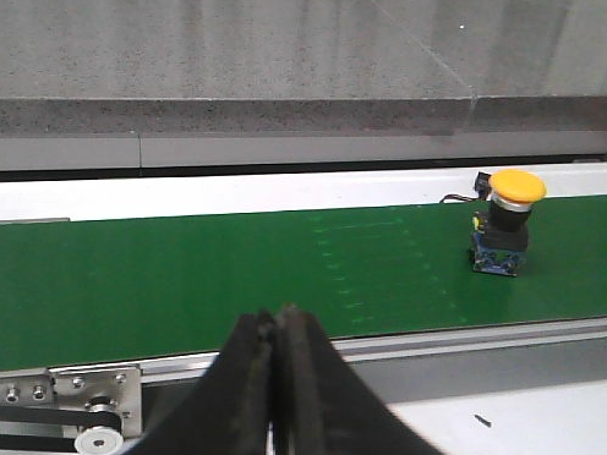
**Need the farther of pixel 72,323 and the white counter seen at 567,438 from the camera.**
white counter seen at 567,438

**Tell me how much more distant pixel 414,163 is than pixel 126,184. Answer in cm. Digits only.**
9.9

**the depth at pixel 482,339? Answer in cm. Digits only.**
42.7

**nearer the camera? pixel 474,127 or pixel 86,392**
pixel 86,392

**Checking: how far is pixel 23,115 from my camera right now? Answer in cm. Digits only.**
59.0

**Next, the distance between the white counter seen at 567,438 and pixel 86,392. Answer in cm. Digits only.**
33.5

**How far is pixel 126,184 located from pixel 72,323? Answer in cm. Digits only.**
28.9

